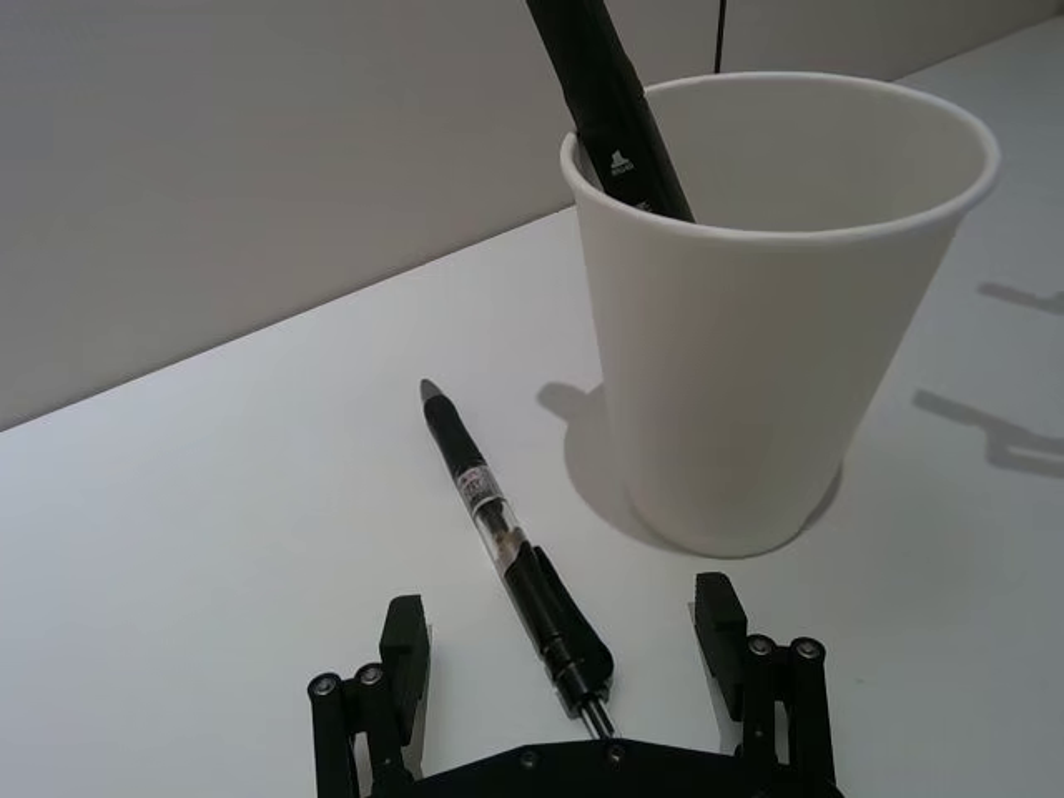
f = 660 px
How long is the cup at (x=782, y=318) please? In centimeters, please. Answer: Approx. 11.9 cm.
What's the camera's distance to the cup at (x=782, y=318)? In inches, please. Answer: Approx. 4.8 in.
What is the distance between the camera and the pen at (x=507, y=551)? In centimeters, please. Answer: Approx. 19.0 cm.
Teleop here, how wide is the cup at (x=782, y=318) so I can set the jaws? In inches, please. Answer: Approx. 3.2 in.
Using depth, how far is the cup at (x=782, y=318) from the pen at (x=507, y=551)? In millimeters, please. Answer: Approx. 106 mm.
